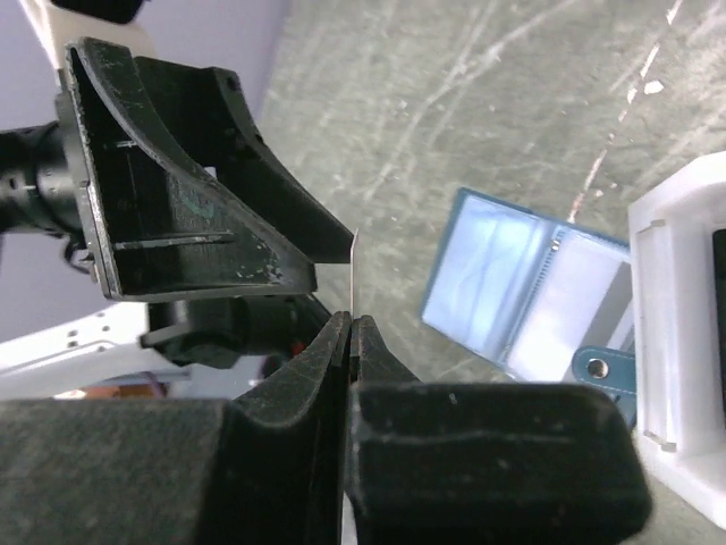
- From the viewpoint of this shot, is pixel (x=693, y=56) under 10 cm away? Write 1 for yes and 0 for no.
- 0
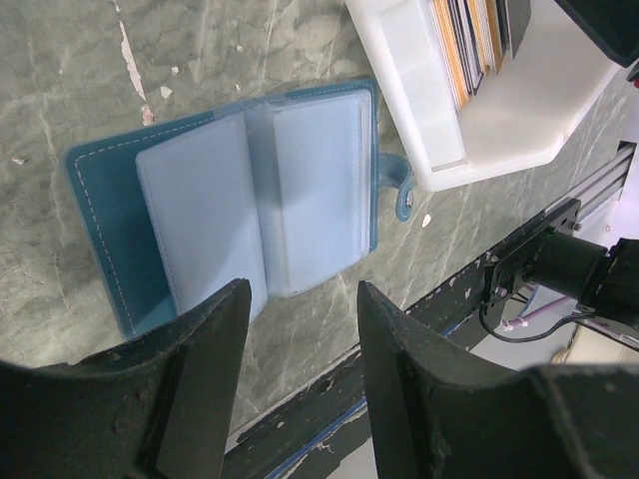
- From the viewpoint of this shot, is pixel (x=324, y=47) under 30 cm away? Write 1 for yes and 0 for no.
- 1
